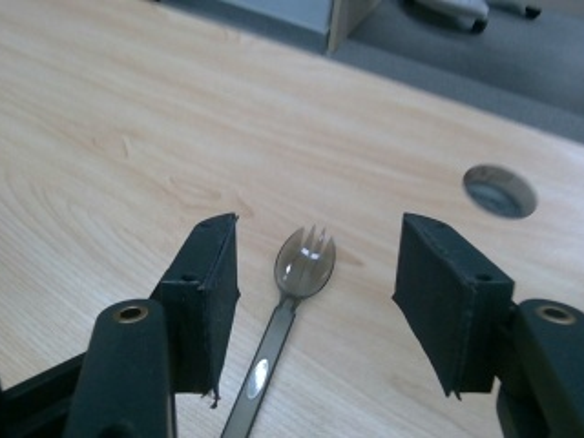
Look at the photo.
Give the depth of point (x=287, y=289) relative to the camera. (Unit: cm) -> 21.0 centimeters
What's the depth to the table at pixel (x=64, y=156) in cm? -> 26.3 centimeters
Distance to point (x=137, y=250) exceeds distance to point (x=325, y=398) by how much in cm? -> 4.1 centimeters
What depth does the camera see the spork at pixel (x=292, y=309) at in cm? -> 20.6 centimeters
